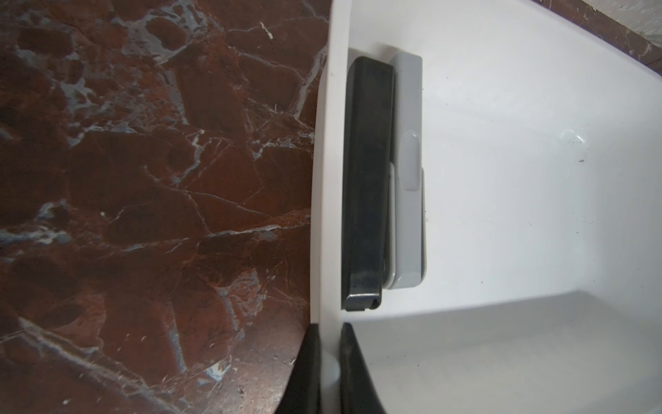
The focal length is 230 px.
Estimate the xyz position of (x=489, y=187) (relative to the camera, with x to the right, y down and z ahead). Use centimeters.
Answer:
(14.1, -1.5, 20.4)

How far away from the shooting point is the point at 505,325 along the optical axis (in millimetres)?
195

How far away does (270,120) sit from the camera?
0.504 ft

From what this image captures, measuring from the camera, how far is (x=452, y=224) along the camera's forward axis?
188 mm

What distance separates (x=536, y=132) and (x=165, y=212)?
0.315m

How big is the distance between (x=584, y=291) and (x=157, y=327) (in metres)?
0.375

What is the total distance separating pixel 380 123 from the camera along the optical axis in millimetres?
141

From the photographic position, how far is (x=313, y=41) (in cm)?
16.8

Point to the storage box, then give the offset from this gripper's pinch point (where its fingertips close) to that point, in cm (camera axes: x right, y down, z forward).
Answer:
[502, 180], offset (15.7, -7.2, 11.4)

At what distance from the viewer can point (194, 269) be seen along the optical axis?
133 mm

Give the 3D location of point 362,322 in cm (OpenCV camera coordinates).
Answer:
(2.4, 7.9, 16.7)

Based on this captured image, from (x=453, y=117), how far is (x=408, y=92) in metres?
0.069

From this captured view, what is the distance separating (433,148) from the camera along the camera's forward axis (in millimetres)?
186

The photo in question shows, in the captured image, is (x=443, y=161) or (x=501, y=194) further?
(x=501, y=194)

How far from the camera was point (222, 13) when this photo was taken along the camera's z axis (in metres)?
0.148

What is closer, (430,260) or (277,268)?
(277,268)

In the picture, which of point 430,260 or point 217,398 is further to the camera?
point 430,260

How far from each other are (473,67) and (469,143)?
0.056m
